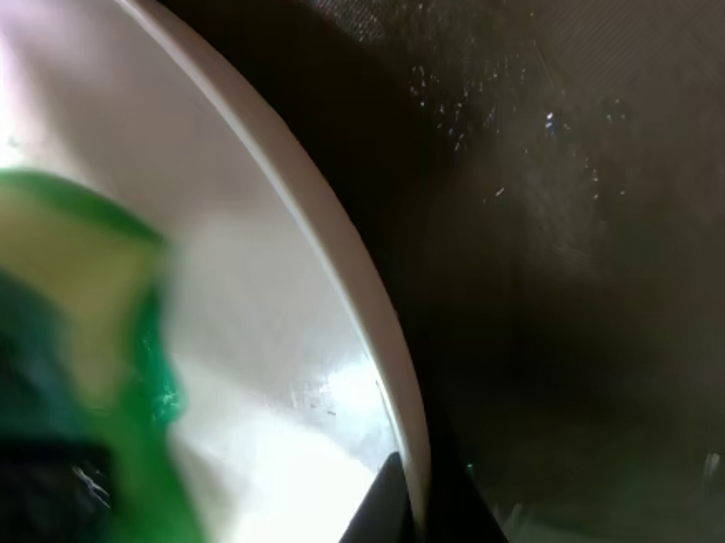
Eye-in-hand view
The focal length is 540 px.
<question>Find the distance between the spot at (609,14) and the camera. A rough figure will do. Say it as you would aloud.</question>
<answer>six centimetres</answer>
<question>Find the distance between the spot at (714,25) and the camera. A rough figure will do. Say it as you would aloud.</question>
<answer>five centimetres</answer>
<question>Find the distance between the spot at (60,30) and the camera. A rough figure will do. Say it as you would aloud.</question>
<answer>ten centimetres</answer>
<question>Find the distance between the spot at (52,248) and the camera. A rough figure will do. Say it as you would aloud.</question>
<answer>eleven centimetres</answer>
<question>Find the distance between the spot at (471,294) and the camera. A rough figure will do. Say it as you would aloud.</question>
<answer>eight centimetres</answer>
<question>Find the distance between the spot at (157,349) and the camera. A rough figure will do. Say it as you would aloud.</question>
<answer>twelve centimetres</answer>
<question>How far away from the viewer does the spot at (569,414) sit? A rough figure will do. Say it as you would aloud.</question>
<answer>eight centimetres</answer>
